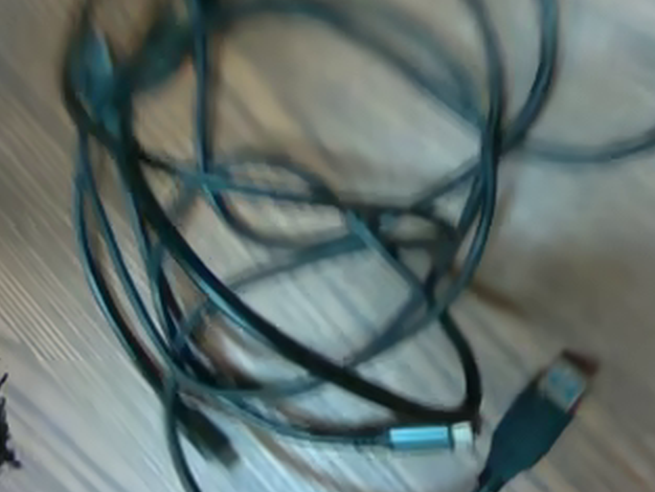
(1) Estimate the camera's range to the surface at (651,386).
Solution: approximately 211mm
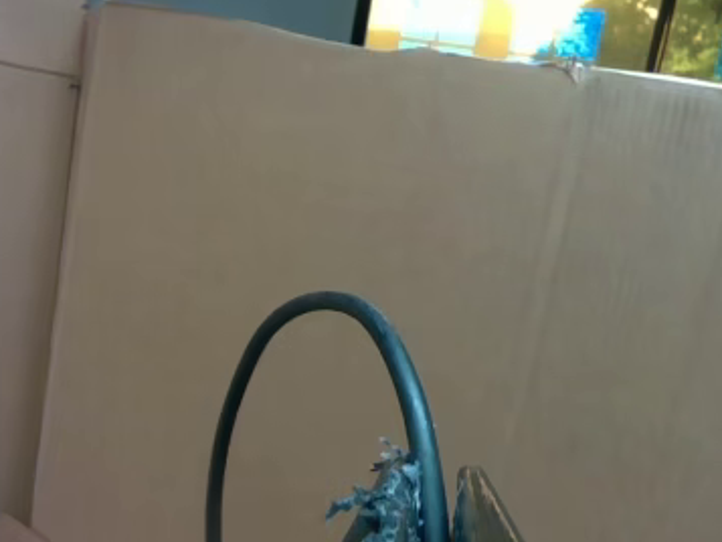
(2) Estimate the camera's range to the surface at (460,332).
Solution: approximately 624mm
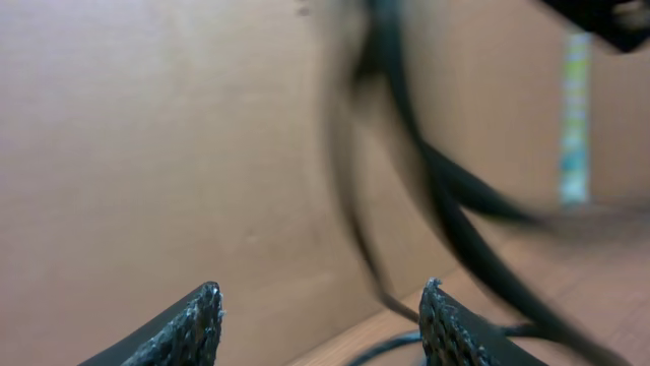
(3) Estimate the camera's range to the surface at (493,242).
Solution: approximately 737mm
